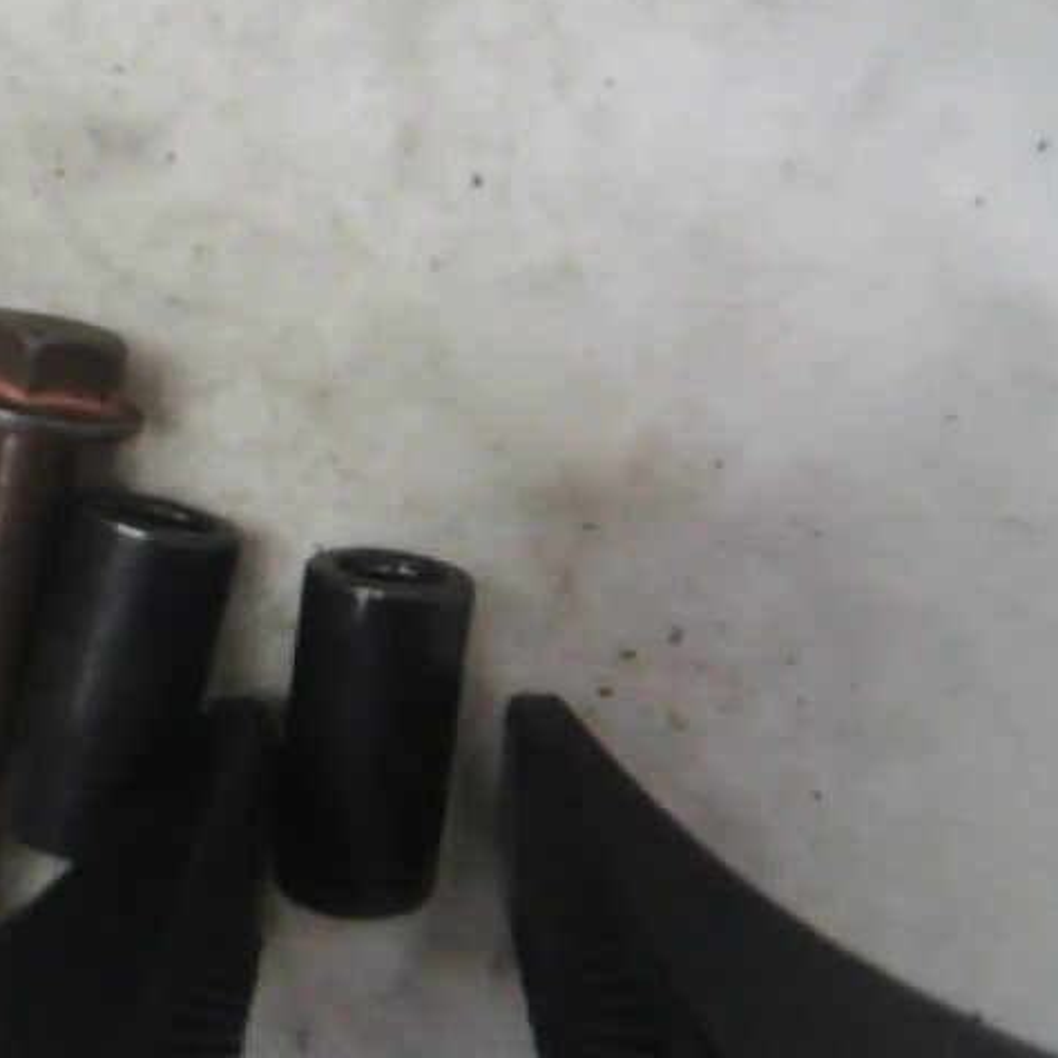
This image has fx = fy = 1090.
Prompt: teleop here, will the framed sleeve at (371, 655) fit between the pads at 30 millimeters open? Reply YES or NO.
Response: YES

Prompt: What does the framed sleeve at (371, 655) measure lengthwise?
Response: Approximately 37 millimeters

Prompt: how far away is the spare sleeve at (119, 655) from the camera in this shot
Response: Approximately 104 millimeters

